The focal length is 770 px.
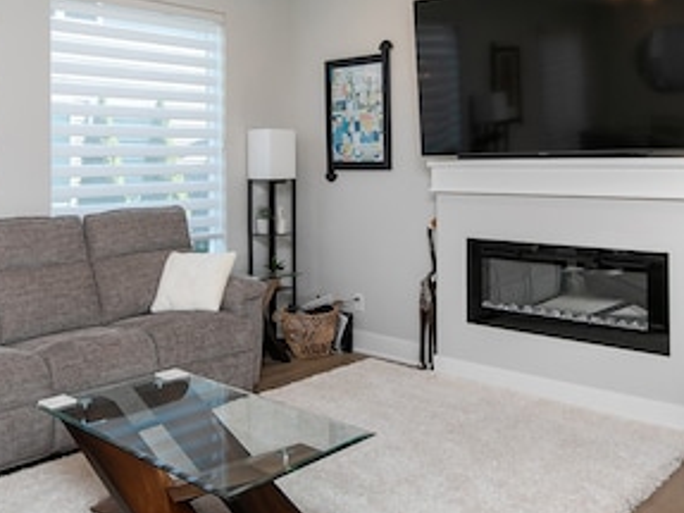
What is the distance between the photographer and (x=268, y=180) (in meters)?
5.14

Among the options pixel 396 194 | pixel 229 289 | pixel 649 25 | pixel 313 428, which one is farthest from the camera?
pixel 396 194

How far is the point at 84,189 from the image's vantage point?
4.44 metres

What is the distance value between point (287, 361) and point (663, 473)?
96.7 inches

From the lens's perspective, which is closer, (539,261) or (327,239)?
(539,261)

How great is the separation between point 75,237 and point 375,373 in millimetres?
1879

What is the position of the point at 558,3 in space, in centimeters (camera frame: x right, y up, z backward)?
(110, 129, -380)

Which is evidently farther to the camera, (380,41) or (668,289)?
(380,41)

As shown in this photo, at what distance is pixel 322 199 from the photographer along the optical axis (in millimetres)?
5392

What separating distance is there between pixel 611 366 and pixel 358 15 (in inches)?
108

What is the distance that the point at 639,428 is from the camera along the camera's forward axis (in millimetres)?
3671

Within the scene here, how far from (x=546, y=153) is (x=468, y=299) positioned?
100 centimetres

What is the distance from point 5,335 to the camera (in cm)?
363

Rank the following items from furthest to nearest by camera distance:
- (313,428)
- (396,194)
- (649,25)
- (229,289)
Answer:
(396,194) > (229,289) > (649,25) > (313,428)

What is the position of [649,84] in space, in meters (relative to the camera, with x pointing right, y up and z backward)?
(1.46, 0.82, -3.56)

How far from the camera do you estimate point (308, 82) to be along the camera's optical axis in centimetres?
540

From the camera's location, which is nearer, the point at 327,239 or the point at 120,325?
the point at 120,325

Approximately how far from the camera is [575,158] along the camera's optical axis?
3.96 meters

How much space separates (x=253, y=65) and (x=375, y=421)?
2723 millimetres

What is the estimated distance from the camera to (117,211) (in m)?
4.34

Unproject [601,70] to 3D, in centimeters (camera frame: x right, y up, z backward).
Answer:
(128, 92, -370)

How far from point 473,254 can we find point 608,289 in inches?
31.4

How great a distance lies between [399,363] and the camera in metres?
4.93
